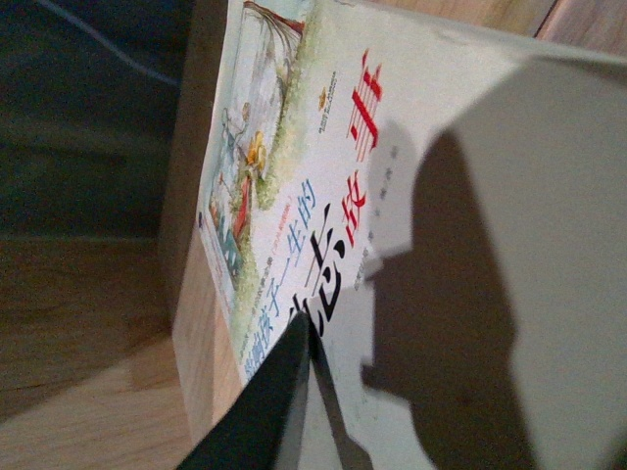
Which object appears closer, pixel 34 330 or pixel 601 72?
pixel 601 72

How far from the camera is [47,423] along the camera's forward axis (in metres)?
0.256

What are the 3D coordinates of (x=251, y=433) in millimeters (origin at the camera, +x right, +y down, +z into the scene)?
(-10, 31, 61)

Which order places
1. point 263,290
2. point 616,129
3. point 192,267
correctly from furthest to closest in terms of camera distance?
point 192,267 → point 263,290 → point 616,129

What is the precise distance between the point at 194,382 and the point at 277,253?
178mm

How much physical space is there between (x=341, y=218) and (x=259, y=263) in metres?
0.059

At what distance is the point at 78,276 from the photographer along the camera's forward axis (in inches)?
14.37

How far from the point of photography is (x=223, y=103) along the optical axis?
206 millimetres

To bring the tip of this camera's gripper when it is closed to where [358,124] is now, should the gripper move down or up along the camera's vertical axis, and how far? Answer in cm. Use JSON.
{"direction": "up", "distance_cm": 4.8}

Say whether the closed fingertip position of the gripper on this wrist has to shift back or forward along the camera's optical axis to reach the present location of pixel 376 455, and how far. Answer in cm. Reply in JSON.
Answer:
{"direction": "back", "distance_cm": 2.0}

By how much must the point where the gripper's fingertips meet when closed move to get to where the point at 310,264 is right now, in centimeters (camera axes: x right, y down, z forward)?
(-0.9, -1.5, 0.8)

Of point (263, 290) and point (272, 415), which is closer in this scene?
point (272, 415)

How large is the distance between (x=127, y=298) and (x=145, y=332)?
0.045 m

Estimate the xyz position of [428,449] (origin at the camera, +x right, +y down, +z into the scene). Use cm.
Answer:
(2.0, 3.7, 6.9)

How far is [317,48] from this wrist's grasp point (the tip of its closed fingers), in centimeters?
7.8

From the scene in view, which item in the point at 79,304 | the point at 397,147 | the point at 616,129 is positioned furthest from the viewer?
the point at 79,304

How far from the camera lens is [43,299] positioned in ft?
1.089

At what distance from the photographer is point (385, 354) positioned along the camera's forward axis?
7.9 cm

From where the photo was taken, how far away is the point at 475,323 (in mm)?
65

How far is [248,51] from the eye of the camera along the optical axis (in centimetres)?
17.3

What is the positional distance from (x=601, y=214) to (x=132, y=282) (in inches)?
15.49

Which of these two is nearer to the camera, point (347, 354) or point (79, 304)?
point (347, 354)

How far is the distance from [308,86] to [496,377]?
90mm

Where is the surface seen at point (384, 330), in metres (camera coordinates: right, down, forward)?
(0.015, 0.019, 0.080)

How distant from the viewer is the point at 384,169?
8.1cm

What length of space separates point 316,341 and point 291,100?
0.248 feet

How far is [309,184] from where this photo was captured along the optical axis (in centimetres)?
10.9
